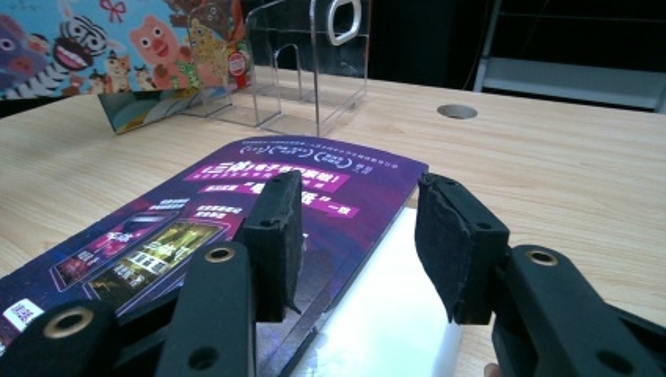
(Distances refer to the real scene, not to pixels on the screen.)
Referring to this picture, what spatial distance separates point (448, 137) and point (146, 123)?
1.204ft

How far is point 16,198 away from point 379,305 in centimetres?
33.8

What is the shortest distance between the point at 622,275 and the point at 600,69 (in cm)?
173.0

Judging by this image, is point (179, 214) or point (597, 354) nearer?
point (597, 354)

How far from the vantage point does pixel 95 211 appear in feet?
0.923

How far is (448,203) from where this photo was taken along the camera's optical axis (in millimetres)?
88

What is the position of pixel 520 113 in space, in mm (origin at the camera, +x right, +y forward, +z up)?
(237, 427, 93)

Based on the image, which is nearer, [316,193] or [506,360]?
[506,360]

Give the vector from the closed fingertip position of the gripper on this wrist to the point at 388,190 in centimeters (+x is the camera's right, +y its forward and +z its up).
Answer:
(2.7, 10.3, 0.5)

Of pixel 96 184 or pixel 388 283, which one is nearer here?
pixel 388 283

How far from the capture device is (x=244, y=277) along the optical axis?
0.064 m

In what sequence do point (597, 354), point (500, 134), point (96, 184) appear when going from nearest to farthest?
point (597, 354), point (96, 184), point (500, 134)

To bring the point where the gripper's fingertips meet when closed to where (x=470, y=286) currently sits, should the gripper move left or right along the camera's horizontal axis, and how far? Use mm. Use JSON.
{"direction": "right", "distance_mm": 23}

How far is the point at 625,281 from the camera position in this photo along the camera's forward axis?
0.207 meters

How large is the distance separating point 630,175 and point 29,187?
0.550 m

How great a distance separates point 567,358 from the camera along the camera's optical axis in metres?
0.048

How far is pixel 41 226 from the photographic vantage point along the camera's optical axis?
26.6cm

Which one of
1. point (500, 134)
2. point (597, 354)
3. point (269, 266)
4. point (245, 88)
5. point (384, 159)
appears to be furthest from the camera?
point (245, 88)

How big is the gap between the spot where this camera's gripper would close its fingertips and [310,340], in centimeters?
6.2

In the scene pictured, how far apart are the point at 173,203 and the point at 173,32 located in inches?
11.28

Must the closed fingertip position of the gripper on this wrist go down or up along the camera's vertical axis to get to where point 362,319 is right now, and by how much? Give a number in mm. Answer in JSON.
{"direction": "down", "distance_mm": 50}

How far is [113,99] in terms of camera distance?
1.285 feet

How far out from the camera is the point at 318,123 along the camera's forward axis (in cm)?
35.7

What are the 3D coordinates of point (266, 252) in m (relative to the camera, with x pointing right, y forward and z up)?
(-0.014, 0.075, -0.014)

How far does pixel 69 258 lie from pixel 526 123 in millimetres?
450

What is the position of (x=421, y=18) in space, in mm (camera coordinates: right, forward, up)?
(420, 1595, 799)

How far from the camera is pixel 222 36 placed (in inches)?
18.30
